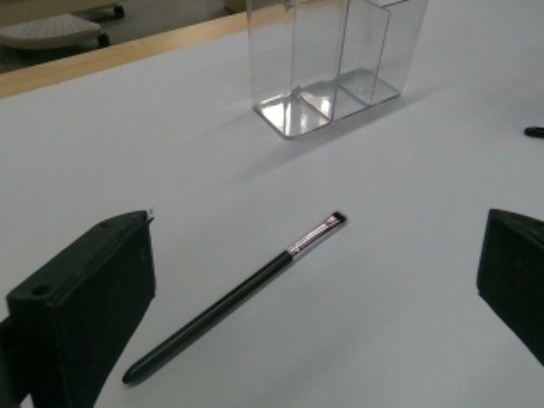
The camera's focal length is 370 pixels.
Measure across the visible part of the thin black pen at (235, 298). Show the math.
True size ≈ 14.9 cm
Endpoints: (124, 383), (344, 217)
Size in pixels = √((344 − 124)² + (383 − 217)²) = 276 px
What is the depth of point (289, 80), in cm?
24.8
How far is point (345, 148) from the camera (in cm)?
28.3
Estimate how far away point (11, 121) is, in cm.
30.5
